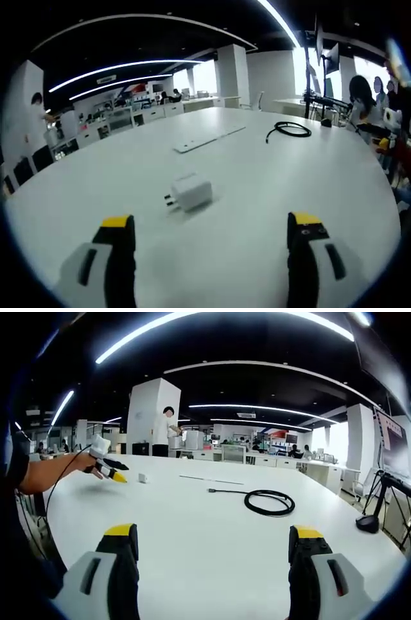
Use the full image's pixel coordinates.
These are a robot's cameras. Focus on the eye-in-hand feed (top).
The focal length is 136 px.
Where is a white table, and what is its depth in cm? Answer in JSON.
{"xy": [270, 211], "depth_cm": 15.4}
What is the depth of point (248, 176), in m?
0.231
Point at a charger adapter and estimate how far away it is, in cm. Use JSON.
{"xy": [190, 191], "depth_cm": 16.2}
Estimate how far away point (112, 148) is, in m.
0.439
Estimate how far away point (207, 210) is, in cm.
17.1
